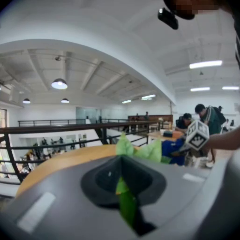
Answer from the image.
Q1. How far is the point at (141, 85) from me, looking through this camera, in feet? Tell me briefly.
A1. Somewhere near 14.8 feet.

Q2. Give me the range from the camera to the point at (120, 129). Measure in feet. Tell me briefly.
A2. Somewhere near 17.0 feet.

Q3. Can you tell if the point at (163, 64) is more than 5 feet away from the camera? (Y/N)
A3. Y

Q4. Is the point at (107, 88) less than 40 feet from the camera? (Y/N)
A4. Y

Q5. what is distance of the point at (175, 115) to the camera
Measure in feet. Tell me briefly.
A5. Somewhere near 15.3 feet.

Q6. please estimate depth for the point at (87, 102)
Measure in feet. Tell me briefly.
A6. 20.0 feet.

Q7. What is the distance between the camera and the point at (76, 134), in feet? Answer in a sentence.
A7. I'd say 18.8 feet.

